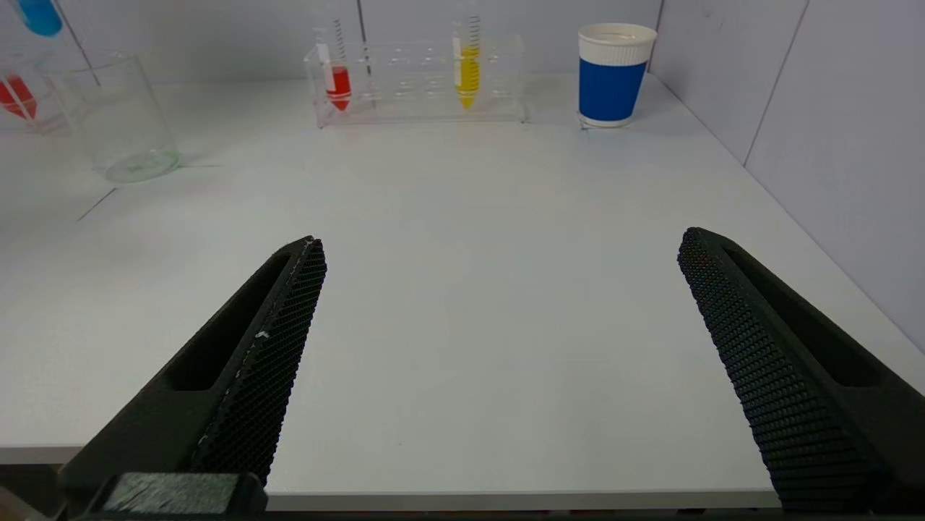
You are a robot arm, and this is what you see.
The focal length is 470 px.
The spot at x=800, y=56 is 10 cm above the table.
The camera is 21 cm above the table.
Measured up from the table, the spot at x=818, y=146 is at 6 cm.
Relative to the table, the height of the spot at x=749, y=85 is 6 cm.
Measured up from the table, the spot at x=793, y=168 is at 3 cm.
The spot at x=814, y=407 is 15 cm above the table.
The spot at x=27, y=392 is 0 cm above the table.
